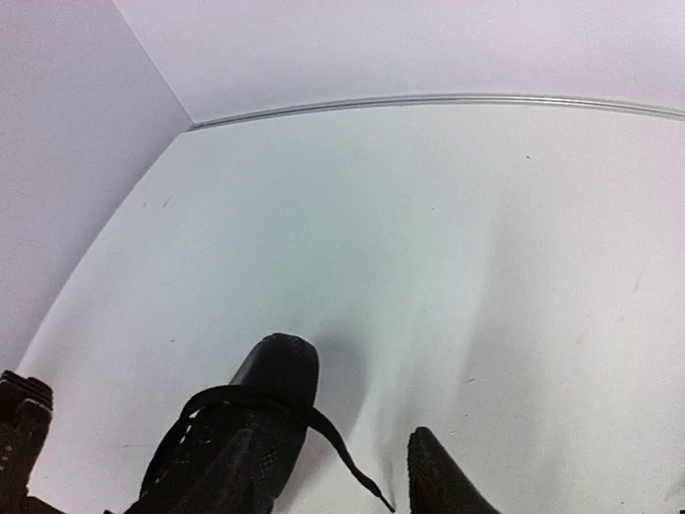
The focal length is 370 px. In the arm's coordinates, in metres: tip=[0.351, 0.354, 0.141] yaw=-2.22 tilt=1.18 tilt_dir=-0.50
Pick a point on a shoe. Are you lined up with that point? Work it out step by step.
Shoe: at (225, 459)
Spot straight below the gripper: (418, 478)
Error right in the picture ≈ -0.021 m
Error up in the picture ≈ -0.009 m, ignoring height (the point only appears above the landing spot because of the viewpoint)
Picture right, in the arm's axes = (cos(yaw), sin(yaw)) = (cos(-2.22), sin(-2.22)) = (-0.605, -0.797)
Picture up, in the arm's axes = (-sin(yaw), cos(yaw)) = (0.797, -0.605)
Move = error right × picture right + error up × picture up = -0.021 × (-0.605, -0.797) + (-0.009) × (0.797, -0.605) = (0.006, 0.022) m
New position = tip + move = (0.351, 0.354) + (0.006, 0.022) = (0.357, 0.376) m
Distance to move = √(0.006² + 0.022²) = 0.023 m
Lined up (within 0.02 m)? 0.023 ≥ 0.02, so no
